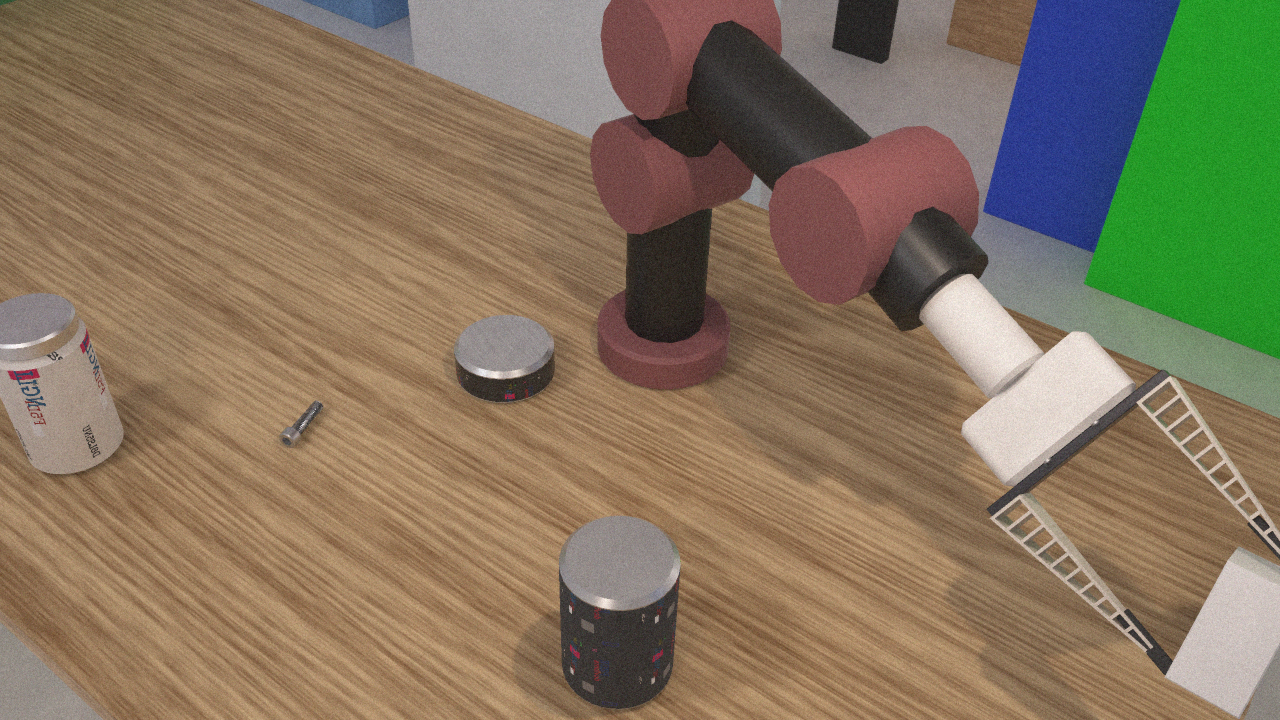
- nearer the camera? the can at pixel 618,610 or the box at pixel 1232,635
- The box
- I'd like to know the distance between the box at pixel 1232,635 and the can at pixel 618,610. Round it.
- Around 0.32 m
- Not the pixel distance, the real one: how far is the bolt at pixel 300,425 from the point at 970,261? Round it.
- Around 0.54 m
